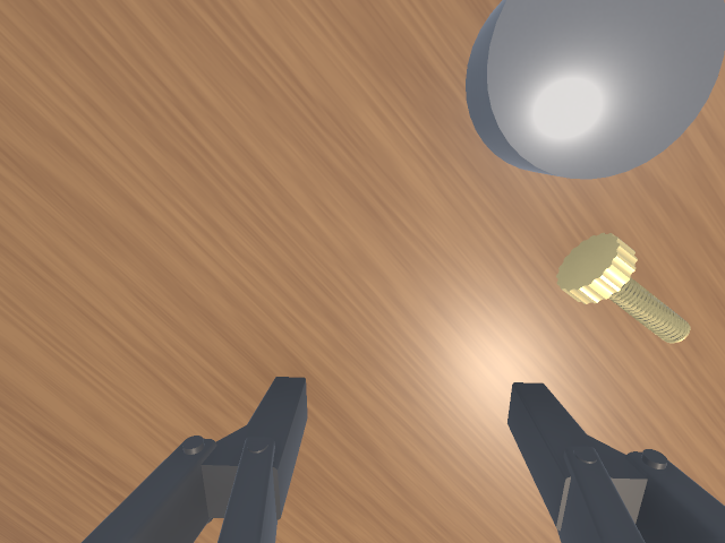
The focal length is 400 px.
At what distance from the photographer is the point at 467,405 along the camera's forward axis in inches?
5.28

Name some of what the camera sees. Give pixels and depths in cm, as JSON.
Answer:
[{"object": "bolt", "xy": [606, 275], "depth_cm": 9.9}, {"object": "cap", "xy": [591, 80], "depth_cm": 8.3}]

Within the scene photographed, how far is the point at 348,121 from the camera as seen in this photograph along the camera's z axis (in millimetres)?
108

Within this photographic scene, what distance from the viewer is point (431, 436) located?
0.138 m

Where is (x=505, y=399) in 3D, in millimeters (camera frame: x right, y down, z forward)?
(48, 43, 133)

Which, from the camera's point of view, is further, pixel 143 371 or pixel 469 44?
pixel 143 371

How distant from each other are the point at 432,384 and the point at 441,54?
0.321ft

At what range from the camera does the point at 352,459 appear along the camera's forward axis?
143 millimetres

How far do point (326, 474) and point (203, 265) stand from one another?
87mm

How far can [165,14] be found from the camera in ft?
0.334

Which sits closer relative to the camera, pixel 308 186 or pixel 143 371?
pixel 308 186

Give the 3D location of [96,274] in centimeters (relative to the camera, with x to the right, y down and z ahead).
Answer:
(-8.3, 0.1, 12.5)

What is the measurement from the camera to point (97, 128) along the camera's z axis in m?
0.111

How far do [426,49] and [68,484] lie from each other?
0.194 metres

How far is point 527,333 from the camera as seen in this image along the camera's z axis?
0.125m

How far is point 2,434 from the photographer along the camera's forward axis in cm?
14.5

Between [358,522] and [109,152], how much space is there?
0.152m
